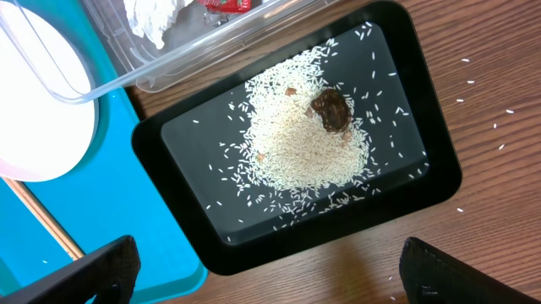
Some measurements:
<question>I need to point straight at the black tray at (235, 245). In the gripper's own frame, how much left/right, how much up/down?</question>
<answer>1.6 in left; 6.7 in down</answer>
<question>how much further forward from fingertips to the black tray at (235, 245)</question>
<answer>7.1 in</answer>
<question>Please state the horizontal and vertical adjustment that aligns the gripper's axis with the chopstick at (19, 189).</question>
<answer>12.0 in left; 4.3 in down</answer>
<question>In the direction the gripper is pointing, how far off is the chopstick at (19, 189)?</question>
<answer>8.2 in</answer>
